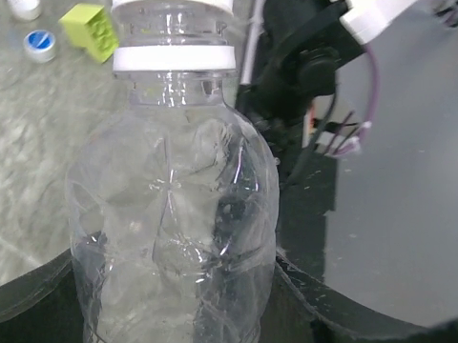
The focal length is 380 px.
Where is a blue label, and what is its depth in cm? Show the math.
Location: (39, 39)
Endpoints: (28, 40), (52, 40)
Apparent size = 52 − 28 = 24 px
True size ≈ 2.6 cm
Depth = focal length × true size ÷ apparent size = 380 × 2.6 ÷ 24 = 41.2 cm
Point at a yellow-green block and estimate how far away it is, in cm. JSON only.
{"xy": [88, 27], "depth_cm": 38.5}
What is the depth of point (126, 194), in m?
0.089
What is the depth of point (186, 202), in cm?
8.6
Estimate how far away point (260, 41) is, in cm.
46.6
